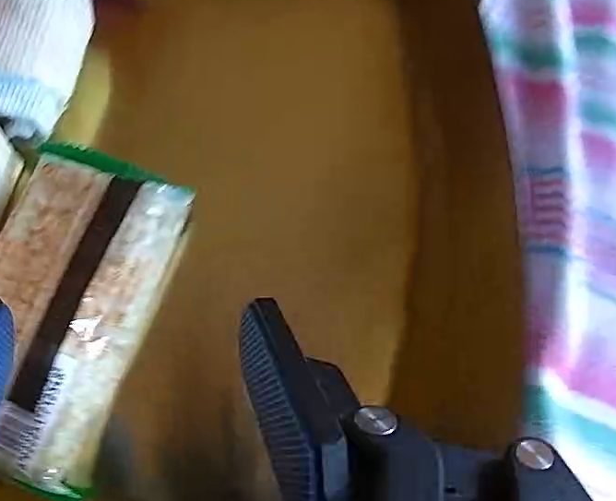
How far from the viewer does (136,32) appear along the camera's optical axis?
0.703ft

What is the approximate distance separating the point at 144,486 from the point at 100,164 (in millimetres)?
104

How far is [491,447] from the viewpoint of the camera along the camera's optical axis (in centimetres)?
14.1

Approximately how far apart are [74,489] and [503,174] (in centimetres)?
15.0

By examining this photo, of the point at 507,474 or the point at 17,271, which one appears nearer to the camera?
the point at 507,474

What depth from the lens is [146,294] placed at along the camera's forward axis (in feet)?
0.527

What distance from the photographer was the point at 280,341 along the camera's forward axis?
104mm

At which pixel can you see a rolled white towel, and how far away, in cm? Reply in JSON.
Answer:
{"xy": [28, 31], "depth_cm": 16.3}

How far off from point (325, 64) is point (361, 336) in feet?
0.351

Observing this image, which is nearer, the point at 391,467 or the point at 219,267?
the point at 391,467

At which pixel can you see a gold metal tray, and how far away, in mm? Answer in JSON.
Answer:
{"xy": [443, 31], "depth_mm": 206}

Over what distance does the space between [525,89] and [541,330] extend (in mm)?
100

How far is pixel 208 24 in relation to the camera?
8.64 inches

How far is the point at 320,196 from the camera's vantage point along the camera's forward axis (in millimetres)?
201

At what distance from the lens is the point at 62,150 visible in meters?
0.169

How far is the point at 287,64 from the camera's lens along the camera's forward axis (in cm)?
21.8

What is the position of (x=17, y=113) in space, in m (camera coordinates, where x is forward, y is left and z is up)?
(0.161, 0.093, 0.043)

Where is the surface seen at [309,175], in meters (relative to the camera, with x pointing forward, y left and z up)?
(0.203, -0.001, 0.026)

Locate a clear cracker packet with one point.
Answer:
[83,290]
